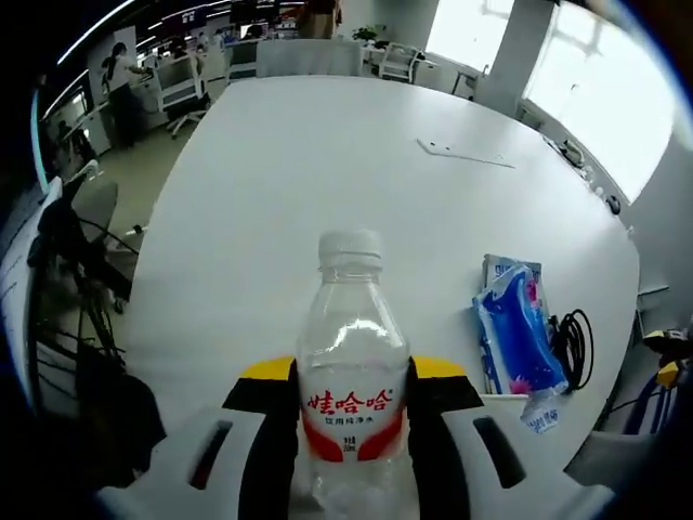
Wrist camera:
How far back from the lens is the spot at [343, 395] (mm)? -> 80 mm from the camera.
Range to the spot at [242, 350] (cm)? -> The depth is 15.9 cm.
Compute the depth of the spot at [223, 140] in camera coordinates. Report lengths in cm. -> 31.8 cm or so.
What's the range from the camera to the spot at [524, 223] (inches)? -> It's about 12.3 in away.
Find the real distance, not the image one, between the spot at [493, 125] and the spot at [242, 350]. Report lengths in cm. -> Looks like 99.5 cm.
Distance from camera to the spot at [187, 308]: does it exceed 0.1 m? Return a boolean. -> true
